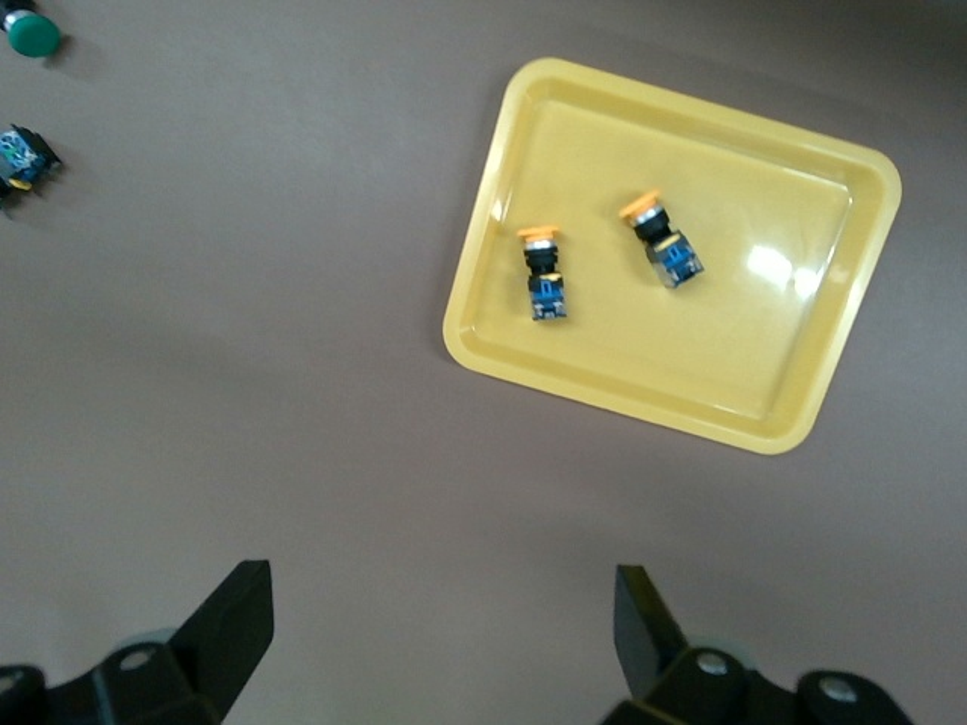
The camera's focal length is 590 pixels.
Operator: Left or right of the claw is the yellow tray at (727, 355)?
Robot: The answer is right.
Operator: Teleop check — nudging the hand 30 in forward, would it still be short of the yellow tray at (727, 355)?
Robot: No
